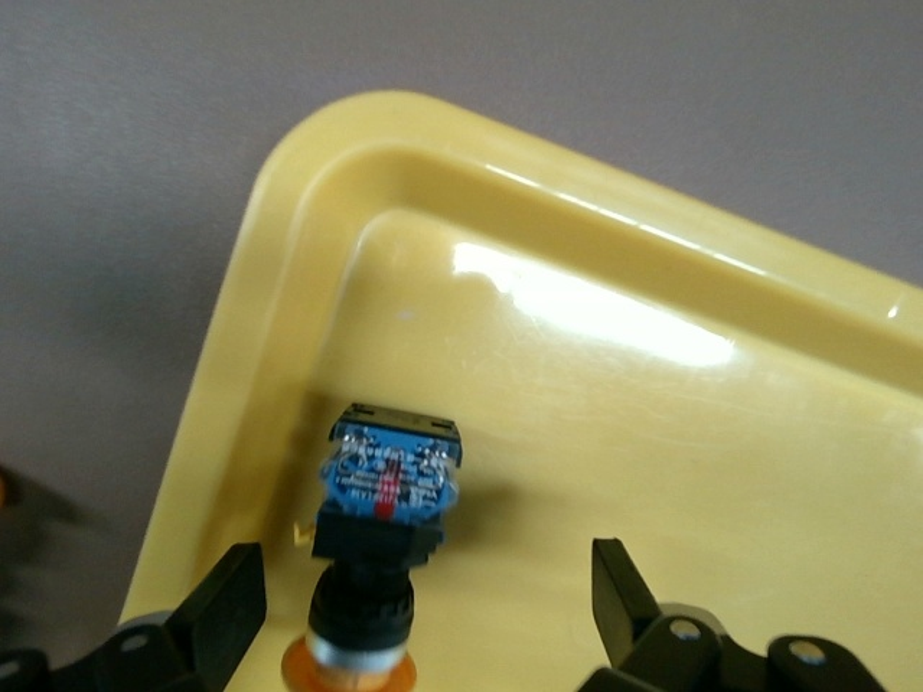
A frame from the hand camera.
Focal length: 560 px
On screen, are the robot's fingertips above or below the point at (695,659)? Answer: Above.
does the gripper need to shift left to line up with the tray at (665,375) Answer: No.
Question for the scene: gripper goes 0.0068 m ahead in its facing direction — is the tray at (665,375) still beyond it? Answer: Yes.
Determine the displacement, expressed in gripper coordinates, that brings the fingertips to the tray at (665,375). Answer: 0.074 m right, 0.049 m up and 0.017 m forward.
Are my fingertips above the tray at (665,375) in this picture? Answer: No.
